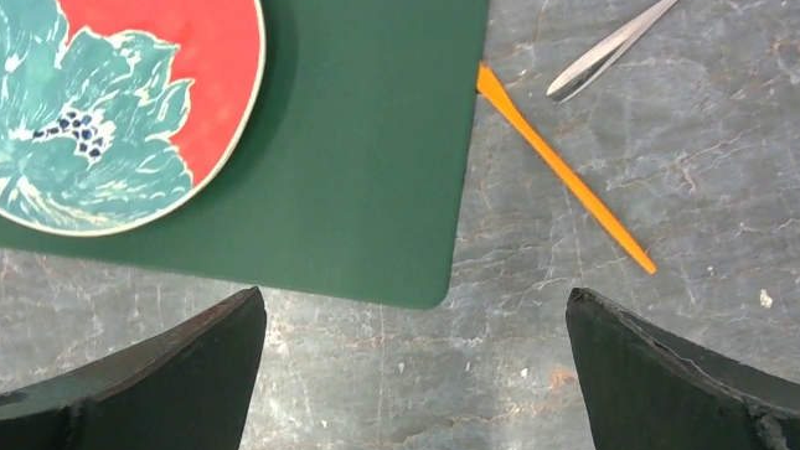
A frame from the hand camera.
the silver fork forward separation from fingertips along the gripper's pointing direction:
19.2 centimeters
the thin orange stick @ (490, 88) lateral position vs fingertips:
right 4.4 centimeters
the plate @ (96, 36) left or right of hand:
left
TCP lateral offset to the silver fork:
right 8.8 centimeters
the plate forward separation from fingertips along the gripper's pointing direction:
23.0 centimeters
